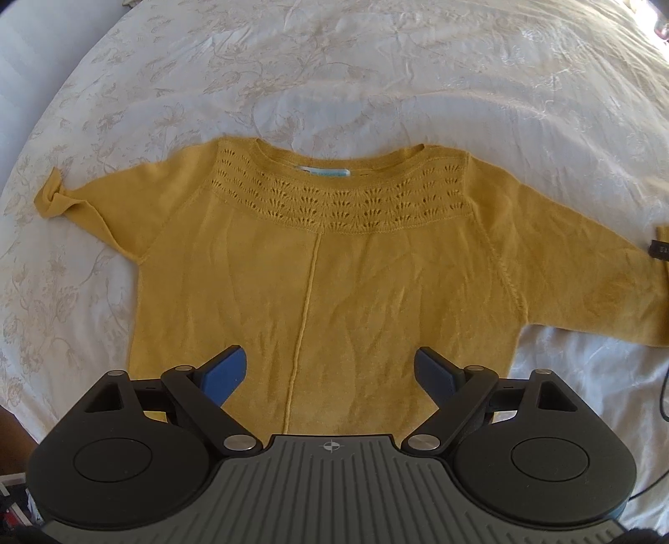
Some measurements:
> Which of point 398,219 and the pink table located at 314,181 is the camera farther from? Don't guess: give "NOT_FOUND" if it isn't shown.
NOT_FOUND
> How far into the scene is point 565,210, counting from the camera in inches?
around 11.0 in
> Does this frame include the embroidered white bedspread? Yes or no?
yes
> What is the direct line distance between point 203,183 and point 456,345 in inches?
around 13.1 in
